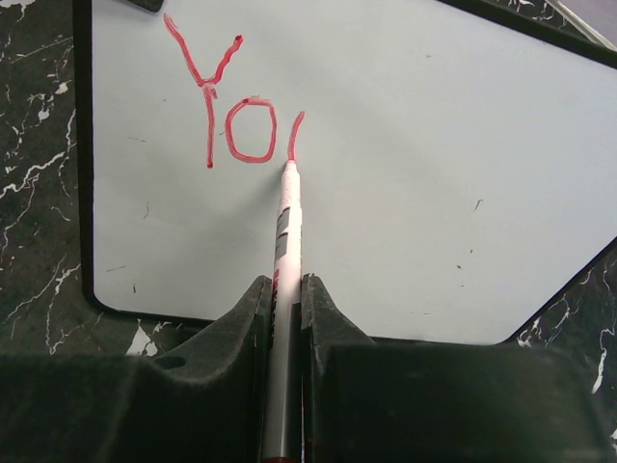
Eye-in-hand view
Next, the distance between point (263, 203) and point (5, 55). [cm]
21.1 centimetres.
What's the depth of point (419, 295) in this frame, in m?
0.265 metres.
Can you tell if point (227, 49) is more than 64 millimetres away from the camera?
Yes.
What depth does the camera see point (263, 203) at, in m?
0.209 metres.
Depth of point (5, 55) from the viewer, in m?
0.271 metres.
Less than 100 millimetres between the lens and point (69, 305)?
No.
